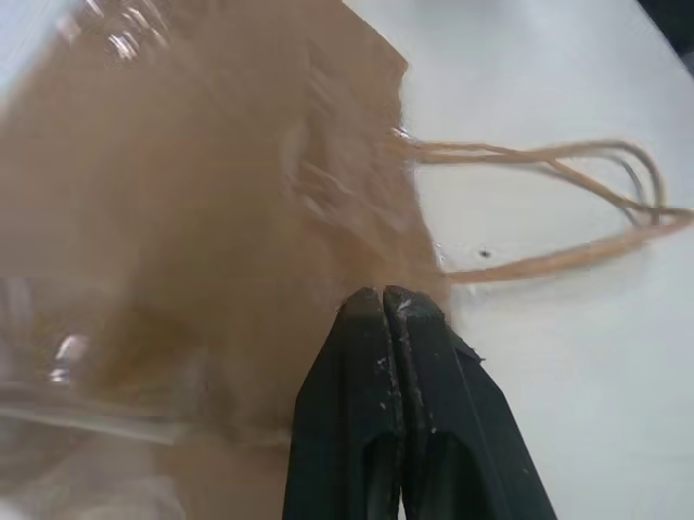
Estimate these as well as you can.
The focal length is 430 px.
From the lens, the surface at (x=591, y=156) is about 0.183 m away.
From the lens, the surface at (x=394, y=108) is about 0.180 m away.
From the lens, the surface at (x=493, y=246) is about 0.162 m away.
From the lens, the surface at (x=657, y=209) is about 0.170 m away.
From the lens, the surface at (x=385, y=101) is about 0.177 m away.
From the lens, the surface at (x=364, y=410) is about 0.061 m away.
